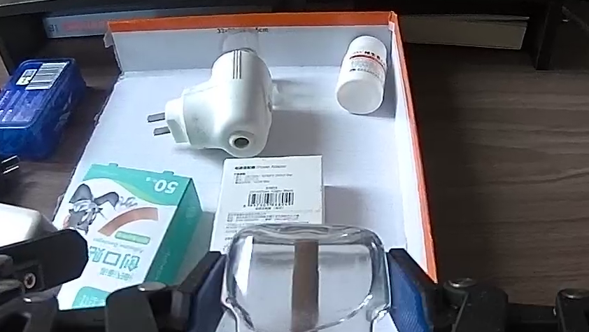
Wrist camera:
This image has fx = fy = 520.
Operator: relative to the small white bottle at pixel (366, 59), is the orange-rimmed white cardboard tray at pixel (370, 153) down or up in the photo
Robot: down
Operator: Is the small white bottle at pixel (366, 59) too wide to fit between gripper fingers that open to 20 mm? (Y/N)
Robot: Y
